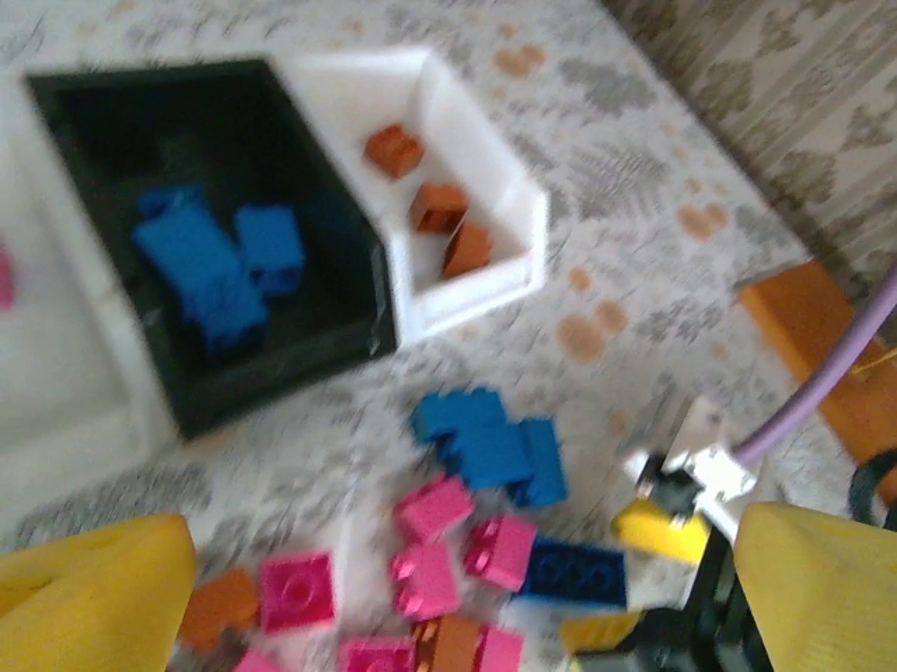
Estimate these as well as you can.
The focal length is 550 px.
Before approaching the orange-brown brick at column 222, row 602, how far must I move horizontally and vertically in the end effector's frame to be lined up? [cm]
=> 9.7 centimetres left / 12.4 centimetres down
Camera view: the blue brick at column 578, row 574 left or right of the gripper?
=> Right
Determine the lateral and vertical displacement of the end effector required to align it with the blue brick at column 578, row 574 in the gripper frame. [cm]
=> 6.6 centimetres right / 17.4 centimetres down
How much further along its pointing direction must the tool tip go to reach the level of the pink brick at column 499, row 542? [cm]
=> 13.5 centimetres
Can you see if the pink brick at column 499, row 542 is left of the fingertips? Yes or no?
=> No
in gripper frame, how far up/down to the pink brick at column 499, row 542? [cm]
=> 14.4 centimetres down
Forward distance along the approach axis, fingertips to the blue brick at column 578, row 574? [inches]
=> 5.5 inches
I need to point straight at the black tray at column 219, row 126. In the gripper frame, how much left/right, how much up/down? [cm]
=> 14.1 centimetres left / 4.4 centimetres up
